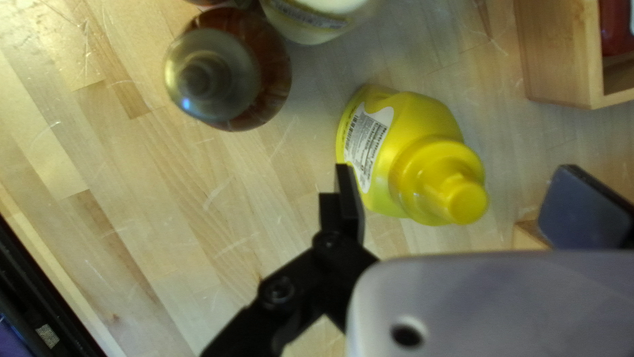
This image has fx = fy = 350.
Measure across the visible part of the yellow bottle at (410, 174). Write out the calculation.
Physical size ≈ 6.5 cm
Opposite edges: (400, 217), (429, 97)
Size in pixels = √((429 - 400)² + (217 - 97)²) = 123 px
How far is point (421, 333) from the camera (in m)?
0.071
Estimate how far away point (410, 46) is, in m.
0.266
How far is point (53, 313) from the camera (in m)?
0.301
